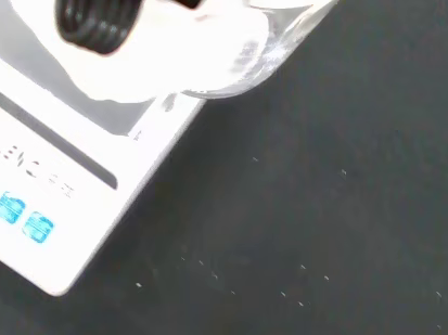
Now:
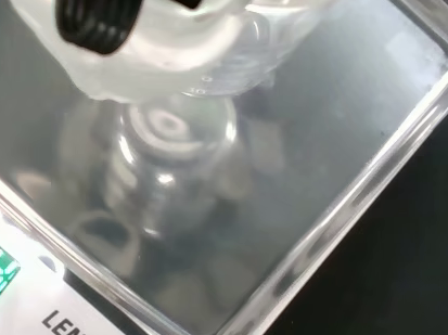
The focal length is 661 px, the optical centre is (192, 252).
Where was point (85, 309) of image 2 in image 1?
[27, 134]
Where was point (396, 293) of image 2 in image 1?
[264, 137]
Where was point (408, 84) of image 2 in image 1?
out of view
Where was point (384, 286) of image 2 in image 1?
[255, 133]
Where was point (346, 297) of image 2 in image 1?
[227, 142]
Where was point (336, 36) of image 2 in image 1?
out of view
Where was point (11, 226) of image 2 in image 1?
out of view
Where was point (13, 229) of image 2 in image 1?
out of view
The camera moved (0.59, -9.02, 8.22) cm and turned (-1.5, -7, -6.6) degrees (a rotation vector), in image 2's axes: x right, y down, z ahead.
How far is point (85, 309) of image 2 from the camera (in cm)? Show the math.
Match in image 1: (27, 134)
Lens distortion: small
Without the rotation = (27, 134) rotated by (1.5, 7, 6.6) degrees = (125, 105)
Shift in y = 105 - 309 = -204 px
Pixels from centre = 105 - 252 = -147 px
Depth = (focal length · move down - pixels from centre · move ahead) / shift = (661 · (-9.02) - (-147) · 8.22) / (-204) = (-5962.22 - (-1208.34)) / (-204) = -4753.88 / (-204) = 23.3 cm
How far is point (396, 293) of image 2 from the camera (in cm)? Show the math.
Match in image 1: (264, 137)
Lens distortion: small
Without the rotation = (264, 137) rotated by (1.5, 7, 6.6) degrees = (362, 130)
Shift in y = 130 - 293 = -163 px
Pixels from centre = 130 - 252 = -122 px
Depth = (focal length · move down - pixels from centre · move ahead) / shift = (661 · (-9.02) - (-122) · 8.22) / (-163) = (-5962.22 - (-1002.84)) / (-163) = -4959.38 / (-163) = 30.4 cm
